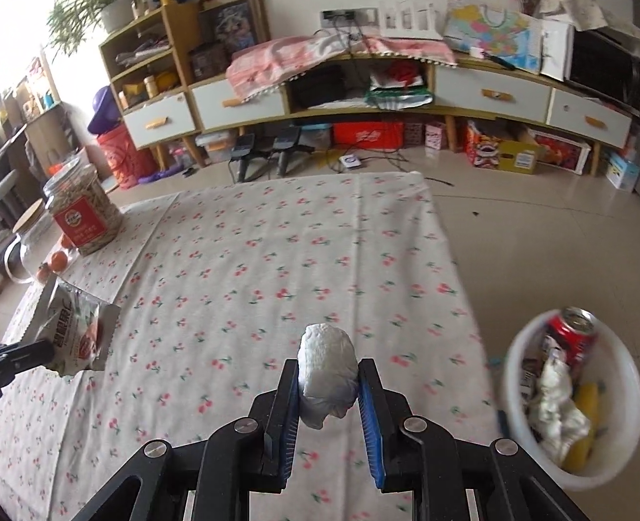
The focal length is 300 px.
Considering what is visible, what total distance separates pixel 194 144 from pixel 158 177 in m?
0.287

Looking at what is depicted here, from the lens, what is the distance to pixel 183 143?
123.8cm

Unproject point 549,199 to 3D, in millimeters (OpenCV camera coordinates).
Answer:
(812, -243, 839)

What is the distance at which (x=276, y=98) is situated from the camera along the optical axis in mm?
1010

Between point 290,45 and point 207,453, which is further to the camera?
point 290,45

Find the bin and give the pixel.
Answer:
(623, 388)

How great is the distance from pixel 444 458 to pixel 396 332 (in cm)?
18.9

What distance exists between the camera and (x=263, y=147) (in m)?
1.121

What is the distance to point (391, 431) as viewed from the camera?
68mm

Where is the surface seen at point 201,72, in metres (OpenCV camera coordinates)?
(-0.485, -0.781, 0.998)

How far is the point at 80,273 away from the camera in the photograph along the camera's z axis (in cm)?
37.7

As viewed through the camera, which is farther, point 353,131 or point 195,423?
point 353,131

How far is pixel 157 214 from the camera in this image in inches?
17.09

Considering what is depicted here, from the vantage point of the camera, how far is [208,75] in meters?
1.016

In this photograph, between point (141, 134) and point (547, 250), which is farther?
point (141, 134)

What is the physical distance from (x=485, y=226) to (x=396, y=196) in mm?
545

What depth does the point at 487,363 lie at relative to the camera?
0.212m

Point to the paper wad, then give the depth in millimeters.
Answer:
(327, 369), 106 millimeters

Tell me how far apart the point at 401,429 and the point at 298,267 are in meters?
0.247
